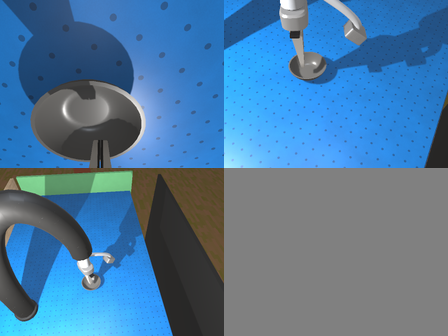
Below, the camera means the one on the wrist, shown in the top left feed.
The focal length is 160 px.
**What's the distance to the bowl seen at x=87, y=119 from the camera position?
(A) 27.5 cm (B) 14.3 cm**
B

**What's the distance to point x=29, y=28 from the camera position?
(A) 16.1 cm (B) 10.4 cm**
B

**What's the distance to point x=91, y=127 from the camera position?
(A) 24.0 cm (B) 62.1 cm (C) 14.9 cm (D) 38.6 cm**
C

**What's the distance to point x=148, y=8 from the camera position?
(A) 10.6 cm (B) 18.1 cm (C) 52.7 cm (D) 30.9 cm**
A

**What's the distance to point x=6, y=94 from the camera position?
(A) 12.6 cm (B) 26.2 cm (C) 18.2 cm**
A

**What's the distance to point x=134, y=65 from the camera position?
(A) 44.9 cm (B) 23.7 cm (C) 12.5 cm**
C

